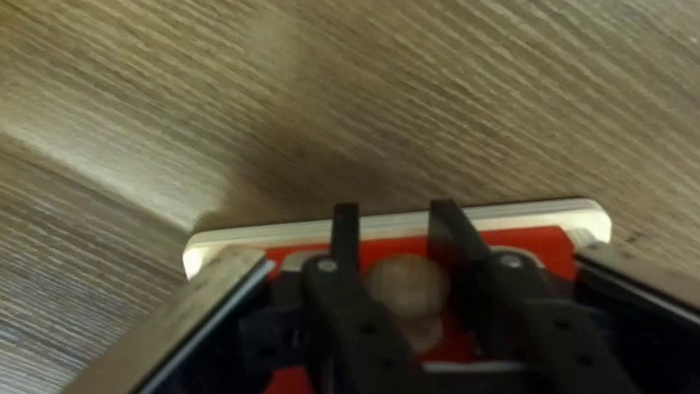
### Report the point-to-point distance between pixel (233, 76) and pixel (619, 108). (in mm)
About 126 millimeters.

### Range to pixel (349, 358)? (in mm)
About 91 millimeters.

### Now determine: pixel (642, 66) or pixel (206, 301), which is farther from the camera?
Pixel (642, 66).

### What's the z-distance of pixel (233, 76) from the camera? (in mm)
About 181 millimeters.

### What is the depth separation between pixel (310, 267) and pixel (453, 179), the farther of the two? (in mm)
About 76 millimeters.

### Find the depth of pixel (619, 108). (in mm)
About 189 millimeters.

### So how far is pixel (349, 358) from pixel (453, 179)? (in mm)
About 120 millimeters.

